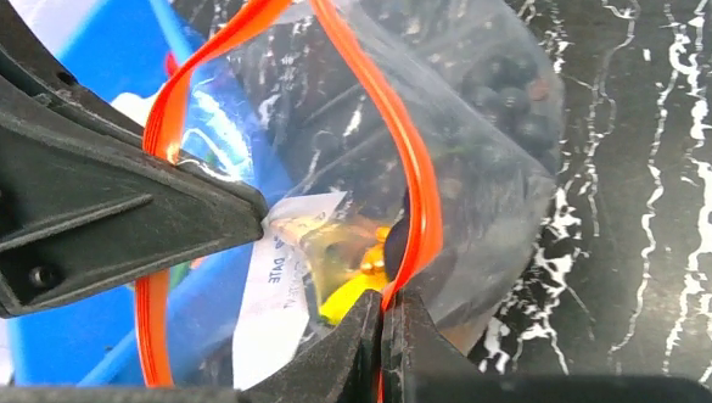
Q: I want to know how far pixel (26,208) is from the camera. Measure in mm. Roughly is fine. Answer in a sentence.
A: I'd say 176 millimeters.
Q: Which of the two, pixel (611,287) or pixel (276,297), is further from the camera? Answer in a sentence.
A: My answer is pixel (611,287).
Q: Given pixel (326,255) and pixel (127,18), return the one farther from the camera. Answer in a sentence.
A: Pixel (127,18), it's more distant.
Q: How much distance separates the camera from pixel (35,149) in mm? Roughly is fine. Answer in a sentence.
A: It's about 170 millimeters away.
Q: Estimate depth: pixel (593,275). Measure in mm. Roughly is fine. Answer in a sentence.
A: I'd estimate 354 millimeters.
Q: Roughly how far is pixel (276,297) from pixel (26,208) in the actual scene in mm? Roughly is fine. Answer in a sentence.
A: The distance is about 82 millimeters.
